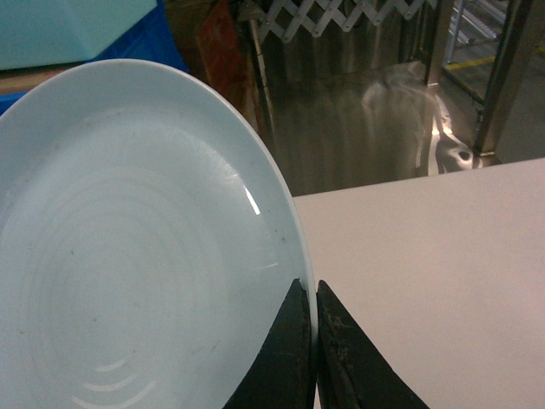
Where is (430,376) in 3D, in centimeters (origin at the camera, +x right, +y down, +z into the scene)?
(15.3, 16.7, 32.8)

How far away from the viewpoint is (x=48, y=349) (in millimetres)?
136

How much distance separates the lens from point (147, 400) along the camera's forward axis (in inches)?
4.53

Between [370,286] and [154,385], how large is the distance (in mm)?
334

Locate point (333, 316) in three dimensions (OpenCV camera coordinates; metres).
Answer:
(0.014, 0.026, 0.080)

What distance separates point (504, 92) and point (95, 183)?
1.013 m

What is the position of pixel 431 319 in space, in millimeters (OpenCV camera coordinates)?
(172, 125, 368)

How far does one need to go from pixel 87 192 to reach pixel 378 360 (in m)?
0.129

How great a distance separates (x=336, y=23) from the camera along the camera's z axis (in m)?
1.280

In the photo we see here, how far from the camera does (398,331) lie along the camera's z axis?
1.199ft

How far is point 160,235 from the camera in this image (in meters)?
0.127

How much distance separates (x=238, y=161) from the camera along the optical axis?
0.115 metres

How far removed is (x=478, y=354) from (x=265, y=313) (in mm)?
330

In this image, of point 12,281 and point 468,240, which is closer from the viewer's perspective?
point 12,281

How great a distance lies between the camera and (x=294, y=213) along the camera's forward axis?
8.9 centimetres

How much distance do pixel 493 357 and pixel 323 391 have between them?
33.8 cm

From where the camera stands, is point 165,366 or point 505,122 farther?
point 505,122

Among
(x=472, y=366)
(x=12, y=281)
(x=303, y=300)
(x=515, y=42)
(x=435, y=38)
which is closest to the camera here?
(x=303, y=300)

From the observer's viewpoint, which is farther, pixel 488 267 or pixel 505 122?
pixel 505 122

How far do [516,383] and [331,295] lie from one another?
33.9cm

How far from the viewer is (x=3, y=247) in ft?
0.496

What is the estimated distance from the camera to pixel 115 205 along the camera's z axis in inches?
5.41

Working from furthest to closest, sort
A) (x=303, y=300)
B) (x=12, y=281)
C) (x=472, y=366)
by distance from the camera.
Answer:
(x=472, y=366) > (x=12, y=281) > (x=303, y=300)
